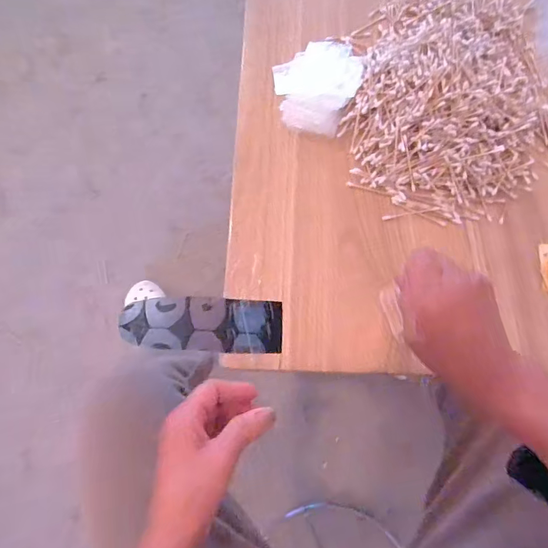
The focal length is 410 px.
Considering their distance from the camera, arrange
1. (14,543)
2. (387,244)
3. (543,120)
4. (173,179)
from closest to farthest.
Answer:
1. (387,244)
2. (543,120)
3. (14,543)
4. (173,179)

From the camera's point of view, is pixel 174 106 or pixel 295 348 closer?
pixel 295 348

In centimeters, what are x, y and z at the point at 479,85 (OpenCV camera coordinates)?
(26.3, -24.1, 53.1)

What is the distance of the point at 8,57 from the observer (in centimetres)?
142.5

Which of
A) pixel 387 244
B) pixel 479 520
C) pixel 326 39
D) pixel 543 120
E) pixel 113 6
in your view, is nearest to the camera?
pixel 479 520

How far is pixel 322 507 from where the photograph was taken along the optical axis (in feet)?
2.883

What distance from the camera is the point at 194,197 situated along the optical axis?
1154 millimetres

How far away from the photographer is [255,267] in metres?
0.489

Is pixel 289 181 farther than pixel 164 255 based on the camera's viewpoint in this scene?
No

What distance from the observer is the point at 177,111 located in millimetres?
1258

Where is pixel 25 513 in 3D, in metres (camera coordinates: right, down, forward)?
(-0.566, 0.546, 0.944)

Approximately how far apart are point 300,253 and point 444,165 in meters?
0.212

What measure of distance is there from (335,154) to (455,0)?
12.87 inches

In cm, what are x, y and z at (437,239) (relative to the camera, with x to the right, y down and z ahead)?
(19.9, -4.2, 50.7)

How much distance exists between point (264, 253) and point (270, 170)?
0.123 metres

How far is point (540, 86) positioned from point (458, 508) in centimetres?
57.1

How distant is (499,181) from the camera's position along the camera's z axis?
1.733ft

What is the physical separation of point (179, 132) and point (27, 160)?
18.07 inches

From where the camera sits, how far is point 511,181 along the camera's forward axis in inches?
20.89

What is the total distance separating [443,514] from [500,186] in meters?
0.389

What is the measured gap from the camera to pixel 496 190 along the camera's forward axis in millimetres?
524

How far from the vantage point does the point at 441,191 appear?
20.43 inches

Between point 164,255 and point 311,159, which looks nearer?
point 311,159
